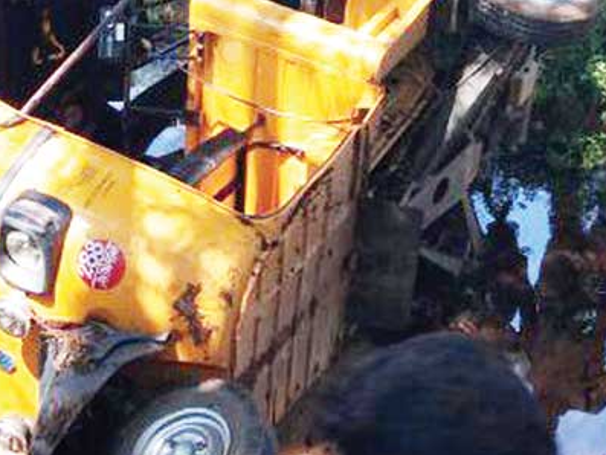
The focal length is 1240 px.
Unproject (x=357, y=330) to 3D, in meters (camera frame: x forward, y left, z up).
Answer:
(5.20, -0.23, -0.43)

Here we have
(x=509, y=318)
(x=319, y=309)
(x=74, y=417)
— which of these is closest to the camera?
(x=74, y=417)

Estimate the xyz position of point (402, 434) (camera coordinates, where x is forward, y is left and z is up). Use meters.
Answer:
(1.62, -0.13, -0.26)

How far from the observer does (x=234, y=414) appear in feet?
13.7

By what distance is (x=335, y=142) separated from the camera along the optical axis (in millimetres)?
4706

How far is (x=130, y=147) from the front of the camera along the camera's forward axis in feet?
18.8

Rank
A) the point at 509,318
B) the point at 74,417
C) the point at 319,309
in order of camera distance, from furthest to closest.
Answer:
the point at 509,318 > the point at 319,309 > the point at 74,417

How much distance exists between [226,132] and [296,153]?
341 millimetres

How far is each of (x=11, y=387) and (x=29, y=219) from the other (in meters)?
0.73

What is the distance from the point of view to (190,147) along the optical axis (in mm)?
5295

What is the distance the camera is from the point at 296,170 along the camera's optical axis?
4921 mm

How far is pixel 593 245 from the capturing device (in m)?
6.54

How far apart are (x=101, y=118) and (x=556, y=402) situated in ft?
8.00

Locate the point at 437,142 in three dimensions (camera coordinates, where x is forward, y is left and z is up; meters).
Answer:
(5.17, -0.55, 0.35)

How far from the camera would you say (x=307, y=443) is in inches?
204

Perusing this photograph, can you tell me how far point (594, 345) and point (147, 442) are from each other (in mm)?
2497

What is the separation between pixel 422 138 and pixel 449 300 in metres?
0.92

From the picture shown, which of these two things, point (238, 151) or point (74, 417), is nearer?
point (74, 417)

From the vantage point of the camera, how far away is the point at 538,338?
591cm

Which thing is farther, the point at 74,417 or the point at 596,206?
the point at 596,206

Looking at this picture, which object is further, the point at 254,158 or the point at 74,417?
the point at 254,158

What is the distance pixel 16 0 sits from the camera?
5.45 meters

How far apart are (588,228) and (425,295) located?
1.37m
